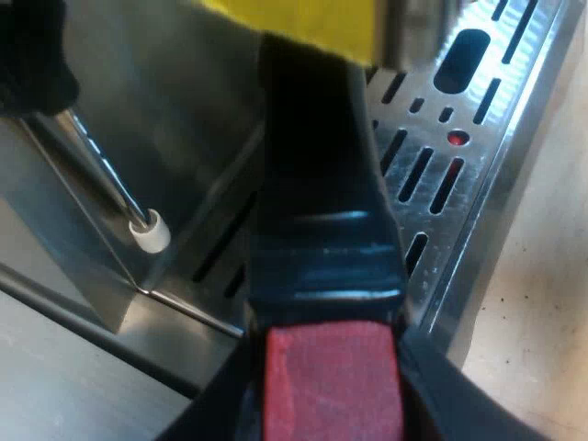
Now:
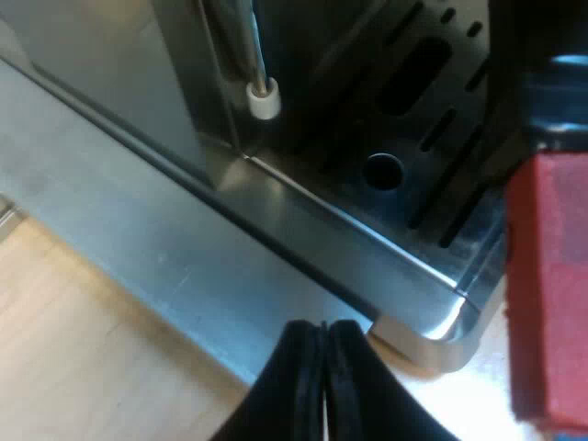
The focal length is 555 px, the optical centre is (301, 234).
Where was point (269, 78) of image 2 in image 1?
[149, 211]
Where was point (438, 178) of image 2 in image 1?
hidden
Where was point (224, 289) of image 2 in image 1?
out of view
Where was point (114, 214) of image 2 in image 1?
[6, 378]
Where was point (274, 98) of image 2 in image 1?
[159, 231]
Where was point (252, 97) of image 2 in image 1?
[134, 233]
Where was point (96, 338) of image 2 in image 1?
out of view
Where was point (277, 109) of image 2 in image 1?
[167, 240]
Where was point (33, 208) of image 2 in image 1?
out of view
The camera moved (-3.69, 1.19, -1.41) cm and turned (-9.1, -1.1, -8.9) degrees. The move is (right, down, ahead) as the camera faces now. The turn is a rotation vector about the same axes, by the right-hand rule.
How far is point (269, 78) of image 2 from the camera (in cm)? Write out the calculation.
Match in image 1: (149, 211)
Lens distortion: small
With the camera's turn undone = (149, 211) rotated by (9.1, 1.1, 8.9) degrees = (169, 99)
Disparity in x = 169 - 269 = -100 px
Pixels from centre = 169 - 301 = -132 px
Depth = (focal length * move right - pixels from centre * move ahead) / disparity = (555 * (-3.69) - (-132) * (-1.41)) / (-100) = (-2047.95 - 186.12) / (-100) = -2234.07 / (-100) = 22.3 cm
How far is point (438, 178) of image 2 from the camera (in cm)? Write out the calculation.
Match in image 1: hidden, so can't triangulate
Estimated depth ~ 25.1 cm
